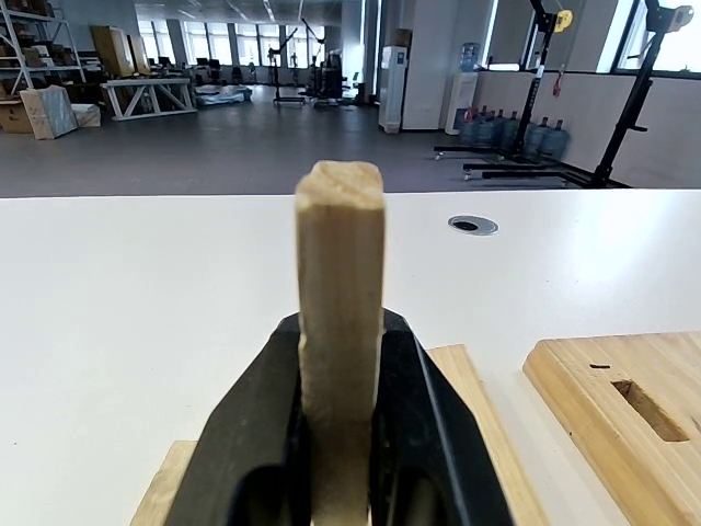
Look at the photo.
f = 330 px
Operator: Need depth of the short crossbar @ (341, 330) from the camera. Answer in millimetres. Format: JSON
Robot: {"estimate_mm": 59}
Operator: Kindly provide the distance between pixel (645, 471) and the short crossbar @ (341, 330). Answer in millimetres. Format: JSON
Robot: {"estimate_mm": 155}
Operator: I'm checking: pixel (609, 491) further than 300 millimeters from the camera? Format: JSON
Robot: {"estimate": false}
Operator: For the log: distance between pixel (553, 438) and pixel (609, 491), in millimetres? Format: JSON
Robot: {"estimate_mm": 30}
Operator: distance from camera to pixel (645, 471), in millimetres? Format: JSON
Robot: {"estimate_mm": 132}
Operator: How far away from the viewer does pixel (586, 489) sit, in millimetres? Format: JSON
Robot: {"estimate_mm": 151}
Operator: If I'm looking through this camera, how far away is pixel (219, 365), in millimetres? Format: JSON
Robot: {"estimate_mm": 209}
